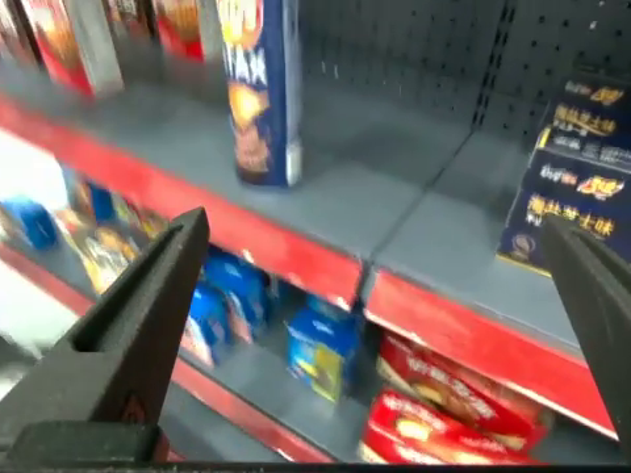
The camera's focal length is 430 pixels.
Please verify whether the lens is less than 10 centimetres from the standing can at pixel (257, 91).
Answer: No.
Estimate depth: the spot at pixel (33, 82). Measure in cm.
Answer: The spot at pixel (33, 82) sits about 58.7 centimetres away.
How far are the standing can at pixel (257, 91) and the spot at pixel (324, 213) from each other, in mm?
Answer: approx 115 millimetres
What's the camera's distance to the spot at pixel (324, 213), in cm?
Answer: Maybe 38.0 centimetres.
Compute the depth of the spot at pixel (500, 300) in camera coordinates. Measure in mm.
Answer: Approximately 304 millimetres.
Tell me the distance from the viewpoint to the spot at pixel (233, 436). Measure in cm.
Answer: Depth: 83.1 centimetres.
